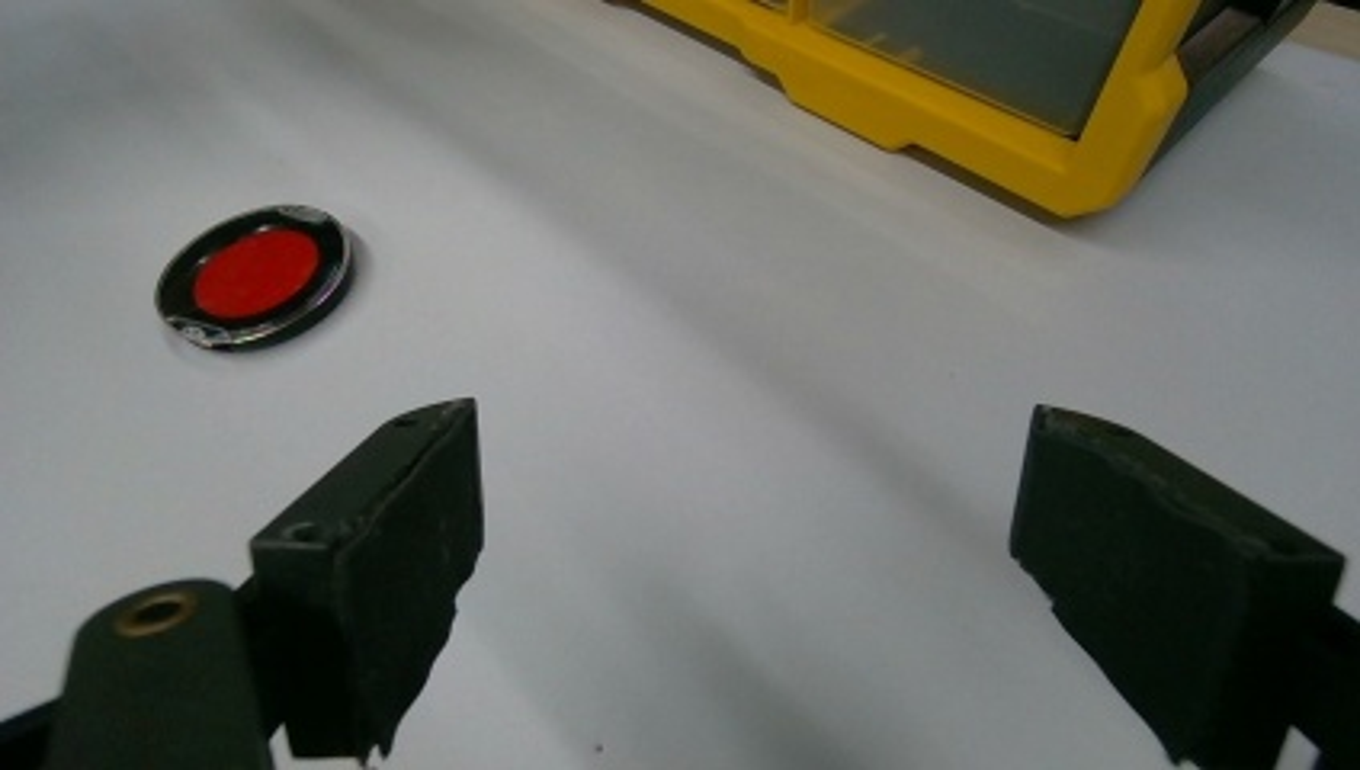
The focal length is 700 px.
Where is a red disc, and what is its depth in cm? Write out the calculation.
Location: (258, 274)
Edge pixels: (196, 304), (316, 244)
Span in pixels = √((316 - 196)² + (304 - 244)²) = 134 px
Actual span ≈ 4.2 cm
Distance from the camera = focal length · actual span / span in pixels = 700 · 4.2 / 134 = 21.9 cm
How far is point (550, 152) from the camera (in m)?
0.273
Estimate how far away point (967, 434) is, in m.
0.187
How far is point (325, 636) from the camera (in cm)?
6.4
